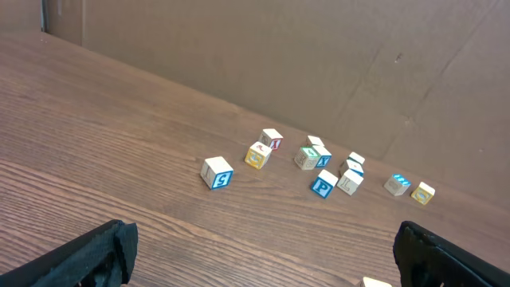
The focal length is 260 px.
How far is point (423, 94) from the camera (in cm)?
56.4
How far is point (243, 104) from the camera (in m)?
0.64
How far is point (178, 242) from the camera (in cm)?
27.1
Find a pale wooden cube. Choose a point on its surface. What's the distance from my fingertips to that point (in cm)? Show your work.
Where the fingertips would meet: pixel (253, 235), depth ≈ 9.5 cm
Pale wooden cube: pixel (217, 172), depth ≈ 34.0 cm
Forward = object depth - fingertip depth = 34.0 - 9.5 = 24.5 cm
Right of the fingertips ≈ -5.0 cm
Down from the fingertips ≈ 0.3 cm
Straight-line distance = √(forward² + right² + down²) = √(24.5² + (-5.0)² + 0.3²) = 25.0 cm
